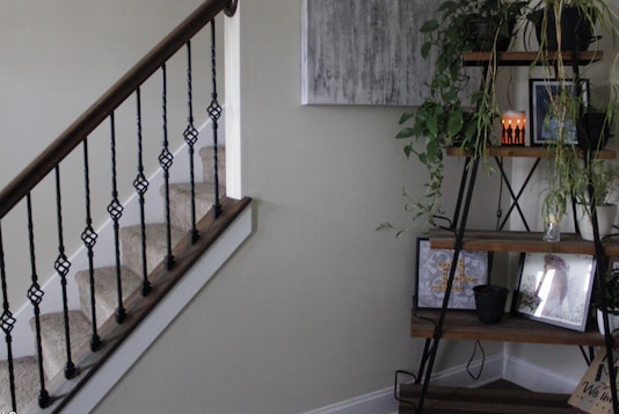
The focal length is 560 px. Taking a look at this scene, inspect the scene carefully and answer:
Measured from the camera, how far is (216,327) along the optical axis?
204 cm

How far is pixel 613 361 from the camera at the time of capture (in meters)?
2.20

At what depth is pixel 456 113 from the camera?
2090mm

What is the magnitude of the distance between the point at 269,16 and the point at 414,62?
66 cm

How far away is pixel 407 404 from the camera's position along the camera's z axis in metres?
2.30

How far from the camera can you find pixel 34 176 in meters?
1.68

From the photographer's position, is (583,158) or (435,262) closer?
(583,158)

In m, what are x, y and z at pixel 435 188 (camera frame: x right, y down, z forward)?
(0.51, -0.08, 2.32)

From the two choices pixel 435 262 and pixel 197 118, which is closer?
pixel 435 262

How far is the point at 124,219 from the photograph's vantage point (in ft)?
9.71

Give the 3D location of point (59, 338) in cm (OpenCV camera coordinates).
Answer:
(-105, 55, 235)

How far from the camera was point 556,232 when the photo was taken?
2.18 meters

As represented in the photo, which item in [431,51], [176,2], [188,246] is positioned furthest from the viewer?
[176,2]

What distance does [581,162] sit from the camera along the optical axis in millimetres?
2283

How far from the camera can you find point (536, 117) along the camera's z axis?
2.36 metres

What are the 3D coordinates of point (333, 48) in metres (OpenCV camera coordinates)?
(0.09, -0.60, 2.13)

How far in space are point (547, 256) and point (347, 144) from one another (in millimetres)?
944

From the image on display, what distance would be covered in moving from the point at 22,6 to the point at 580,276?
2692 mm

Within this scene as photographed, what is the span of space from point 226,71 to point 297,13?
0.34 m

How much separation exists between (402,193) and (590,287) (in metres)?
0.80

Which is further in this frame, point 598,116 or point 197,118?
point 197,118

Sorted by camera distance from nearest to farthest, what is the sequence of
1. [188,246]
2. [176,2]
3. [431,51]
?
[188,246] → [431,51] → [176,2]

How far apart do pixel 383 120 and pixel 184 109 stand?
48.9 inches
